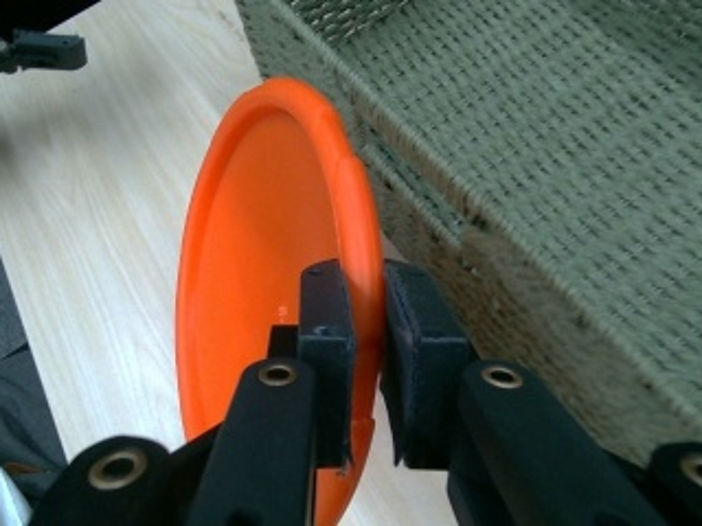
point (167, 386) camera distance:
29.7 centimeters
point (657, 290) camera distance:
28.7 centimeters
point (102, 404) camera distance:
29.6 centimeters
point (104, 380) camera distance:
30.3 centimeters
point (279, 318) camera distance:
19.4 centimeters
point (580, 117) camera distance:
34.0 centimeters
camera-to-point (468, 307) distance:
26.3 centimeters
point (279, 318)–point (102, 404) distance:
18.1 centimeters
